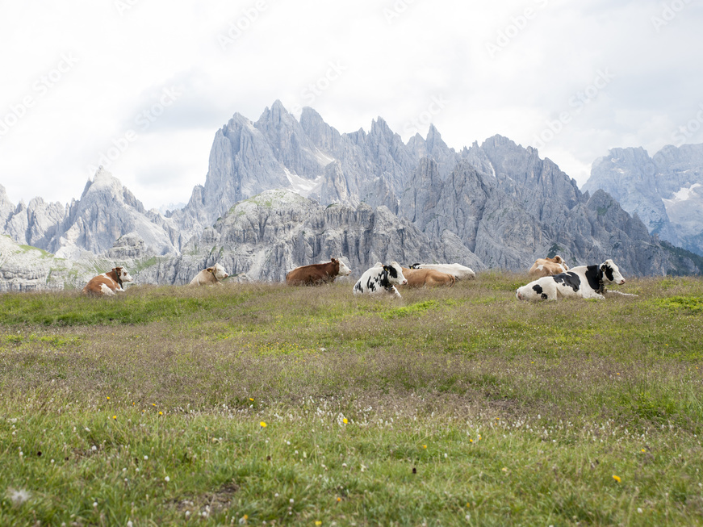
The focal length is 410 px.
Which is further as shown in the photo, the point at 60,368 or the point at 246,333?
the point at 246,333

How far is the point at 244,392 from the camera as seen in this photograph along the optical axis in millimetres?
6873

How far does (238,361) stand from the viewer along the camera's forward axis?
9005 millimetres

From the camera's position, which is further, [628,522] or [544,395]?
[544,395]

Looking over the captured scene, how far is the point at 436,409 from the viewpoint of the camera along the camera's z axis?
6.12 meters

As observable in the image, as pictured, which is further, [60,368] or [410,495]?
[60,368]

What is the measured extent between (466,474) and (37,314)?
18967 mm

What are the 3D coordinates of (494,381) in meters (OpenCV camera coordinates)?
(2.67, 2.21, 7.65)

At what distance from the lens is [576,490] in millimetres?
3448

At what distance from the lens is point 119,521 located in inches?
116

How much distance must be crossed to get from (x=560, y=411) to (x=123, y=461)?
18.7ft

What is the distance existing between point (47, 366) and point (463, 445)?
8897 millimetres

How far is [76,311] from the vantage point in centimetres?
1673

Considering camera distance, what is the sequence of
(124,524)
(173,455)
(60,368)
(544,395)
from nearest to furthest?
(124,524), (173,455), (544,395), (60,368)

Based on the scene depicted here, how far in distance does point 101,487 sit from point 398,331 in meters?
9.05

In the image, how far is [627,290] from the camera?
16723 millimetres

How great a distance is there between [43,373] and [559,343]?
1144cm

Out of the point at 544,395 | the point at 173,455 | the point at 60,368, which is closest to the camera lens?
the point at 173,455

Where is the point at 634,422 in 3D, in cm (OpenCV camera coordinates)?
(398, 224, 578)

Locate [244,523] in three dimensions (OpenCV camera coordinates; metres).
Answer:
(-0.79, 1.93, 3.01)

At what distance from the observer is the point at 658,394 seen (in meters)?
6.32

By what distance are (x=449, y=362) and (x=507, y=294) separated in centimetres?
1002

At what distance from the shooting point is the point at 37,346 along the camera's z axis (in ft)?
36.4
